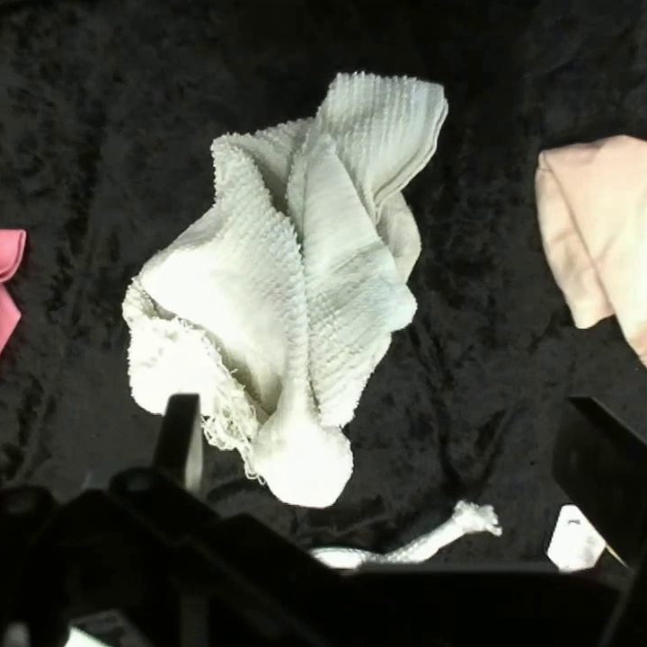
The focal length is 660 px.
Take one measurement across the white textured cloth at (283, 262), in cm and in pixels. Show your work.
Physical size ≈ 12.3 cm
Endpoints: (191, 226), (412, 313)
Apparent size = √((412 − 191)² + (313 − 226)²) = 238 px
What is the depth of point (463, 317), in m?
0.395
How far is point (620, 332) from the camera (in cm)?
40.0
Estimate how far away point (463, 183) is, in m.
0.367
